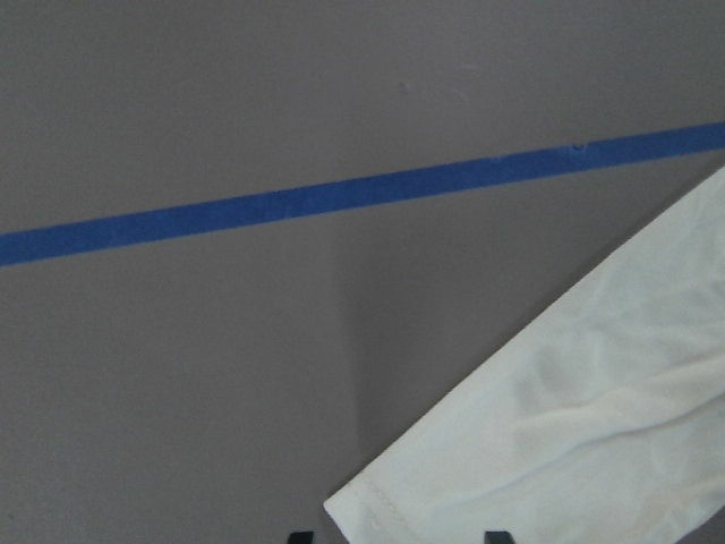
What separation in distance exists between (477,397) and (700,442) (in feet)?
0.296

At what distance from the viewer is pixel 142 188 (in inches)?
6.74

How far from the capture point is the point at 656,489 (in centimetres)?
19.7

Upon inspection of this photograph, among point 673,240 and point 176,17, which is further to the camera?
point 673,240

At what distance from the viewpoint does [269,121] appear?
0.175 m

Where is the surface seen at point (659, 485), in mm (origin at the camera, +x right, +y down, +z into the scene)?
(111, 79, 197)

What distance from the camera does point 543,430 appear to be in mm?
188

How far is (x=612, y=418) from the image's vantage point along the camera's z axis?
19.0cm

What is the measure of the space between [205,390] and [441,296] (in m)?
0.087

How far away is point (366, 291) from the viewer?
0.183 m

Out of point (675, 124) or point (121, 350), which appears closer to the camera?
point (121, 350)

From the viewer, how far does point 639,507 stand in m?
0.196

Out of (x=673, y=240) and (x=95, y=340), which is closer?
(x=95, y=340)

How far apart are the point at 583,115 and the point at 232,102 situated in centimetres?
12.4

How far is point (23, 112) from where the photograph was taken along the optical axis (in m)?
0.165

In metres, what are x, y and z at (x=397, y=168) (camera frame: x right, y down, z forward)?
(0.012, -0.037, 0.182)

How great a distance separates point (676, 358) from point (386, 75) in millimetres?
148

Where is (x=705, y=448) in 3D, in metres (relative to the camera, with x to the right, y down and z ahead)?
(0.130, 0.066, 0.199)

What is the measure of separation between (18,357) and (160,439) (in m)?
0.052

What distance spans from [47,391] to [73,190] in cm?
6.6

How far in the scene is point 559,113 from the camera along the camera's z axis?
7.43 inches
